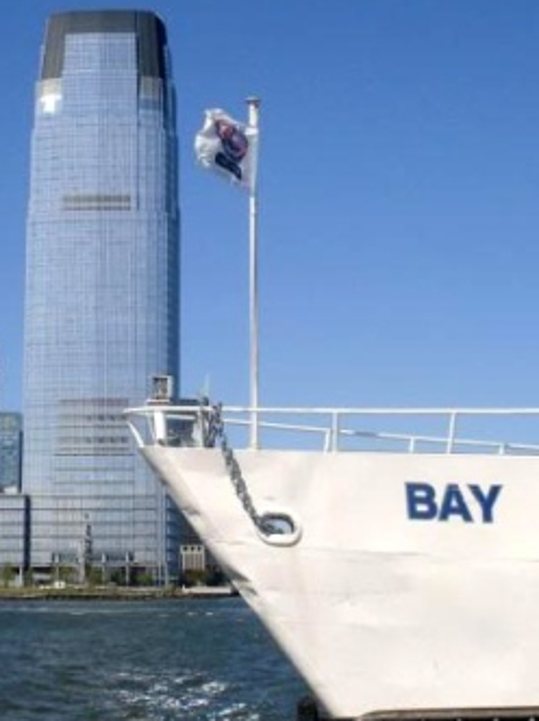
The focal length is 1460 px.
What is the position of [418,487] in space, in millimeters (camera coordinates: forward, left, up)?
(10254, -1046, -895)

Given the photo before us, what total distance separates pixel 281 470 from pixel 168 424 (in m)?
1.04

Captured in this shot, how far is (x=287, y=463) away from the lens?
10493mm

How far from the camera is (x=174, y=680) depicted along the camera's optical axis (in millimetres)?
46507

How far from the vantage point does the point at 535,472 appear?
33.3 ft

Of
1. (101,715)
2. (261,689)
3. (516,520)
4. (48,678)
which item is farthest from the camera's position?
(48,678)

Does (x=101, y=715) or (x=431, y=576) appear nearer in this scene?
(x=431, y=576)

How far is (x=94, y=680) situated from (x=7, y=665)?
1217 cm

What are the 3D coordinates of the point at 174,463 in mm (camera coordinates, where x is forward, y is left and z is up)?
(10616, 688, -753)

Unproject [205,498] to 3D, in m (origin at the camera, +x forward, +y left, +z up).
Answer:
(10.56, 0.46, -1.00)

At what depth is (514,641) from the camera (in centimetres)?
1016

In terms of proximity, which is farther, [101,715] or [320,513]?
[101,715]

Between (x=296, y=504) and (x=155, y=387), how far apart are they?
1.82 meters

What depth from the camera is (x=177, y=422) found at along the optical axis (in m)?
11.0

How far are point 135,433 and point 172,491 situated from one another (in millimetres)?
763

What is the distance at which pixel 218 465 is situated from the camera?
10547mm

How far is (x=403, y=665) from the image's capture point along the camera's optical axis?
33.8 ft

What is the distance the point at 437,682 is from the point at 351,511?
1.34m

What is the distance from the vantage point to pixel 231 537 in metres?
10.5

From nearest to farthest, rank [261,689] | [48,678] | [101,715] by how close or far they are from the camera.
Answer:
1. [101,715]
2. [261,689]
3. [48,678]

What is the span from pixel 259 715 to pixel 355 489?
23713mm

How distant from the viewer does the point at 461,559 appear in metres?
10.2
